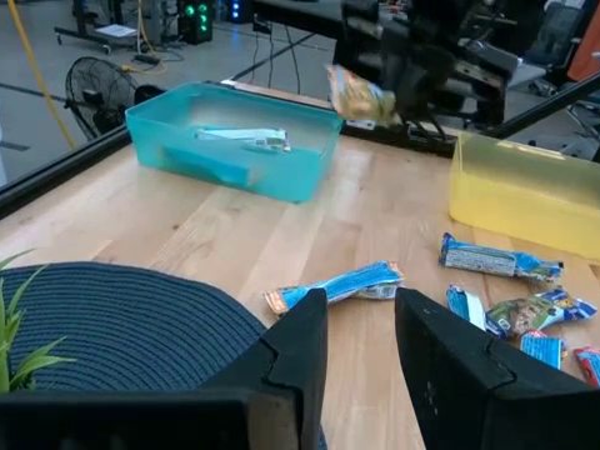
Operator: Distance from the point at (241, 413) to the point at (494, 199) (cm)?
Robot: Around 51.7 cm.
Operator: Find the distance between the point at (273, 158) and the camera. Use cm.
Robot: Looks like 48.7 cm.
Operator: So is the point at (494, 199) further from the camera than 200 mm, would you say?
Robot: yes
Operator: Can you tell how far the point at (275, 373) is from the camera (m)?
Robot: I'd estimate 0.062 m.
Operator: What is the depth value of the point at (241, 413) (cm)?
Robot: Close to 3.5 cm.
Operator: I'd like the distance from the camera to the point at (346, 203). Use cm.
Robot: I'd estimate 52.6 cm.
